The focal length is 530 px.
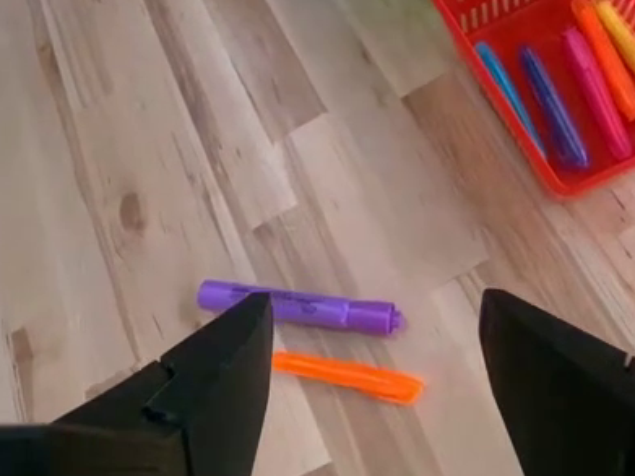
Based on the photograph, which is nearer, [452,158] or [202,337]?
[202,337]

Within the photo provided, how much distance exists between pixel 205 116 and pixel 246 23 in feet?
0.26

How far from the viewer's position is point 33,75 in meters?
0.44

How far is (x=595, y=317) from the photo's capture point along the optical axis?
0.27 m

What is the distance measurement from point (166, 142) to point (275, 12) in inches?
4.94

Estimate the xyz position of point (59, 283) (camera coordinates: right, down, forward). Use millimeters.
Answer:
(-179, 31, 370)

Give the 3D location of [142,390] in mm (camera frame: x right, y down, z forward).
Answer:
(-22, 19, 67)

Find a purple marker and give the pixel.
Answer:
[299, 306]

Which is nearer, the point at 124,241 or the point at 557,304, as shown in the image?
the point at 557,304

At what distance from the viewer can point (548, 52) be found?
0.31 m

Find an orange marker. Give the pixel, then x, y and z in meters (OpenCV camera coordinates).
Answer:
(348,376), at (0.017, 0.074, 0.286)

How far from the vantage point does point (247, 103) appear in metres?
0.37

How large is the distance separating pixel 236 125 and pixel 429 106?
13.3cm

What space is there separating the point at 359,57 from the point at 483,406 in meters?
0.23

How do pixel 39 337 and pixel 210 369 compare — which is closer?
pixel 210 369

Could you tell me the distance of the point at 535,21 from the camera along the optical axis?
1.044 ft

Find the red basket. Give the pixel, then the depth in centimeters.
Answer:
(616, 49), 29.4 centimeters

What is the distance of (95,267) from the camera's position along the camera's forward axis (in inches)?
14.39

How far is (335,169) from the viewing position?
1.096 feet

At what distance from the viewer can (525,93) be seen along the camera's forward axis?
0.31m
